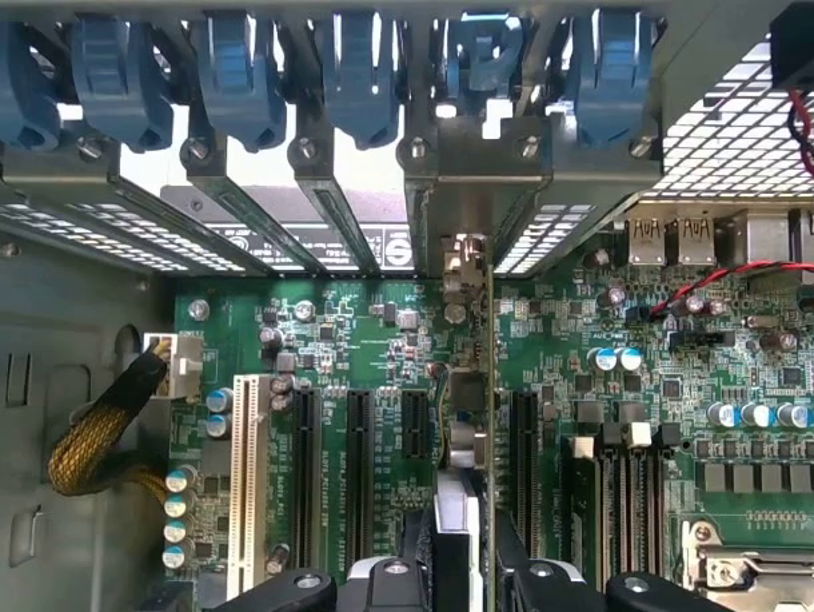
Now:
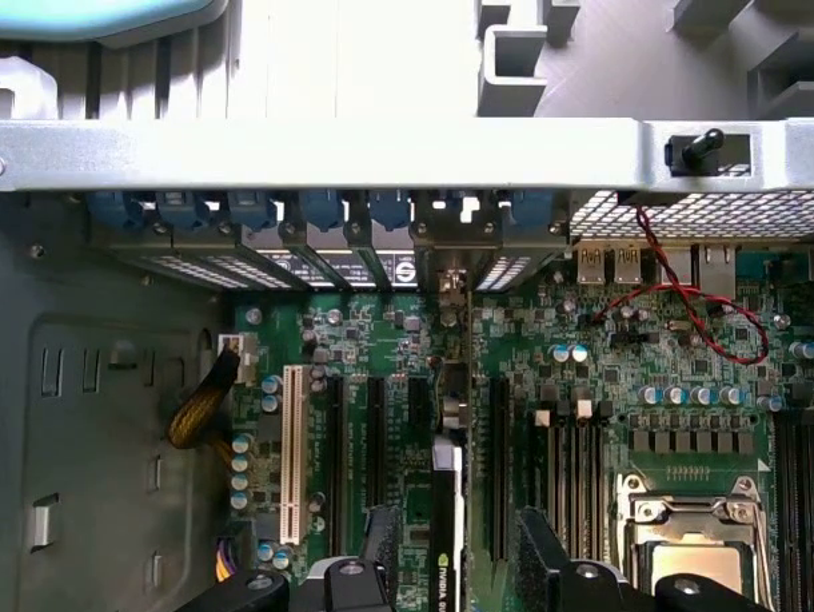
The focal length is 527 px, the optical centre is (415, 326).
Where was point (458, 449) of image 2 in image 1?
[473, 499]
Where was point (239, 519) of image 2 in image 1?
[176, 579]
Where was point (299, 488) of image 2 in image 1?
[253, 541]
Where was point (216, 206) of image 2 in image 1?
[75, 113]
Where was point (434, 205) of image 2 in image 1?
[438, 111]
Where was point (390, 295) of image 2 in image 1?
[378, 283]
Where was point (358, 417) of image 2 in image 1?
[335, 444]
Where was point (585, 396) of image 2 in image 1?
[637, 416]
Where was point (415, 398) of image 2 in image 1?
[411, 419]
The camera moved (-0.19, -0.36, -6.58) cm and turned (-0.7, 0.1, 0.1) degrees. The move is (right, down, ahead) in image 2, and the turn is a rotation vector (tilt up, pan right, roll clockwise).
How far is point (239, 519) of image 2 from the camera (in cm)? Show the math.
Same point in image 1: (176, 579)
Lens distortion: small
Without the rotation = (176, 579) rotated by (0.7, -0.1, -0.1) degrees = (177, 572)
Parallax in x = 177 - 239 = -62 px
Pixels from centre = 177 - 415 = -238 px
Depth = (focal length * move right - pixels from centre * move ahead) / parallax = (527 * (-0.19) - (-238) * (-6.58)) / (-62) = (-100.13 - 1566.04) / (-62) = -1666.17 / (-62) = 26.9 cm
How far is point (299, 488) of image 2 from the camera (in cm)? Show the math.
Same point in image 1: (253, 541)
Lens distortion: small
Without the rotation = (253, 541) rotated by (0.7, -0.1, -0.1) degrees = (253, 534)
Parallax in x = 253 - 299 = -46 px
Pixels from centre = 253 - 415 = -162 px
Depth = (focal length * move right - pixels from centre * move ahead) / parallax = (527 * (-0.19) - (-162) * (-6.58)) / (-46) = (-100.13 - 1065.96) / (-46) = -1166.09 / (-46) = 25.3 cm
